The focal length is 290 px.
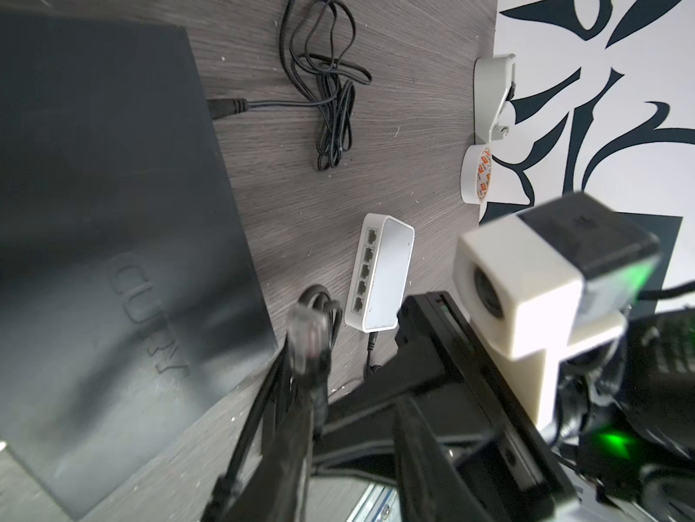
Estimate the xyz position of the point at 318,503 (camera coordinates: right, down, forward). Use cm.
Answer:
(-2.9, 22.5, 29.9)

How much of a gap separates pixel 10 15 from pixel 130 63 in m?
0.028

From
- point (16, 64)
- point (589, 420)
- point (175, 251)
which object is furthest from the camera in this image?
point (589, 420)

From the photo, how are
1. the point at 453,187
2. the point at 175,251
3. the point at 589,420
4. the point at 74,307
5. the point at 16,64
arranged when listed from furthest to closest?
the point at 453,187, the point at 589,420, the point at 175,251, the point at 74,307, the point at 16,64

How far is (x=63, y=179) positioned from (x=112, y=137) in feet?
0.067

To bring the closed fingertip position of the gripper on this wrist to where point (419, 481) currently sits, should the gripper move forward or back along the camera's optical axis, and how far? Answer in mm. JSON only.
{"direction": "back", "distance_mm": 31}

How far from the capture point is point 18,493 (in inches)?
4.84

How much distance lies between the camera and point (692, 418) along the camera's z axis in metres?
0.119

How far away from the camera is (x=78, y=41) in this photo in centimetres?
9.2

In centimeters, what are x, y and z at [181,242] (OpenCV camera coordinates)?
(-7.3, -0.8, 12.9)

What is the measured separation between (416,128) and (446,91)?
9.3 centimetres

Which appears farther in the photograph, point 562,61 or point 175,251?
point 562,61

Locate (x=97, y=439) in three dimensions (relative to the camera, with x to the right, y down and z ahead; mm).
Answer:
(-99, 66, 119)

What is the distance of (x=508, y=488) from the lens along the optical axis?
0.117 m

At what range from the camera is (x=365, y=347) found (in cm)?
32.0

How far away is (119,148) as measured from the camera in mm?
106

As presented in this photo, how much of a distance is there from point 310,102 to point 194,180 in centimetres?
10.7

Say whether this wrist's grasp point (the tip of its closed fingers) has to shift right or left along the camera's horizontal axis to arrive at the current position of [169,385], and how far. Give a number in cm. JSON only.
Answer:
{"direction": "left", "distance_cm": 8.2}

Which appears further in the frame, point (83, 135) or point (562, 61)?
point (562, 61)

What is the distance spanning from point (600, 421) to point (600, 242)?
0.483 feet

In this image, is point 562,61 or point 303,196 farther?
point 562,61

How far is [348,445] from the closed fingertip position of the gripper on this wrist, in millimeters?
28

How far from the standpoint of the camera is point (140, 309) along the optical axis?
0.399 feet

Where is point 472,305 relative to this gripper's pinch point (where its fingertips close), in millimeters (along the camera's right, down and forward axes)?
(44, -33, 8)

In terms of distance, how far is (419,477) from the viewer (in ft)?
0.214

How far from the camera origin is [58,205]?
97 millimetres

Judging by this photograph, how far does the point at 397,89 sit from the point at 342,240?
0.153m
